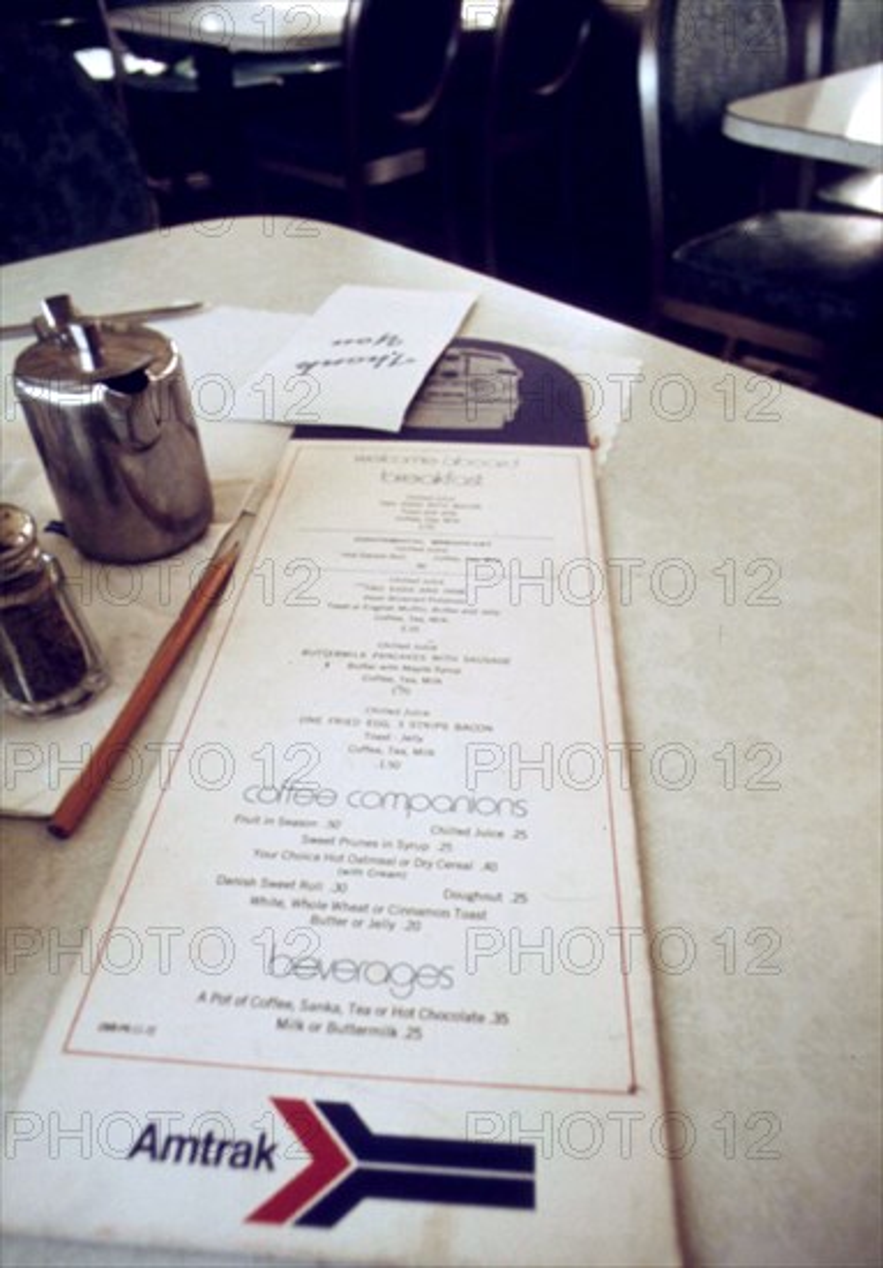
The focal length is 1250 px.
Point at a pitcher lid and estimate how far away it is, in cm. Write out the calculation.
Pixel: (88, 349)
Opposite edges: (26, 349), (174, 351)
Size in pixels = sqrt((174 - 26)**2 + (351 - 349)**2) = 148 px
True size ~ 5.7 cm
Depth = focal length * true size / size in pixels = 1250 * 5.7 / 148 = 48.1 cm
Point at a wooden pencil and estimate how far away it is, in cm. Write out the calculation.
Pixel: (141, 697)
Opposite edges: (56, 835), (236, 542)
Size in pixels = sqrt((236 - 56)**2 + (835 - 542)**2) = 344 px
True size ~ 12.2 cm
Depth = focal length * true size / size in pixels = 1250 * 12.2 / 344 = 44.3 cm
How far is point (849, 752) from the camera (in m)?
0.43
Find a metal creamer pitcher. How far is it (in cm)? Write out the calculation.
Pixel: (114, 434)
Opposite edges: (58, 296), (162, 554)
Size in pixels = sqrt((162 - 58)**2 + (554 - 296)**2) = 278 px
True size ~ 10.8 cm
Depth = focal length * true size / size in pixels = 1250 * 10.8 / 278 = 48.6 cm
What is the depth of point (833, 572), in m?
0.50
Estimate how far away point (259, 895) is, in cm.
38.8
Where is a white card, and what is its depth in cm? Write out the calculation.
Pixel: (356, 360)
Opposite edges: (238, 418), (473, 298)
Size in pixels = sqrt((473 - 238)**2 + (418 - 298)**2) = 264 px
True size ~ 13.8 cm
Depth = focal length * true size / size in pixels = 1250 * 13.8 / 264 = 65.3 cm
